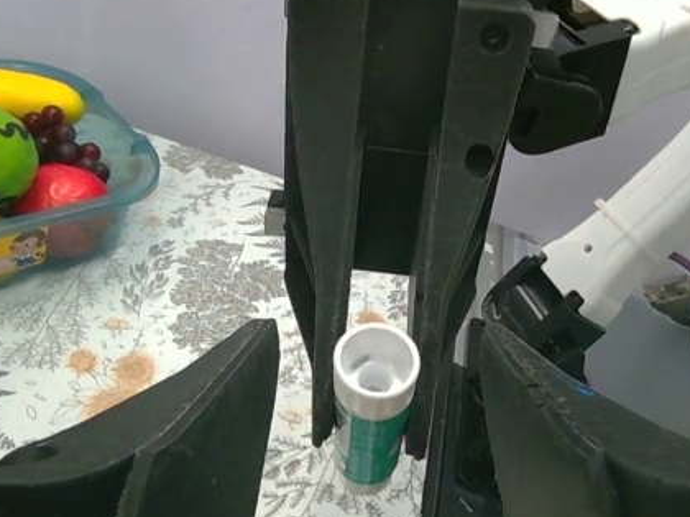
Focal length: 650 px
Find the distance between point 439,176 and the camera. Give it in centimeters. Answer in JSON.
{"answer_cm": 17.6}
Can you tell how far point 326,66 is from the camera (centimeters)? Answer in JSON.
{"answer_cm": 17.5}
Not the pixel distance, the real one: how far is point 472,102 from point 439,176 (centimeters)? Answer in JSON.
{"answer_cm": 2.2}
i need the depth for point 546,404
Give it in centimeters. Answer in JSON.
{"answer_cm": 9.1}
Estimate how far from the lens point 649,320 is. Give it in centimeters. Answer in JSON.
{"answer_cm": 74.5}
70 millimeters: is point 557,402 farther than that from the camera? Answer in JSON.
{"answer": true}
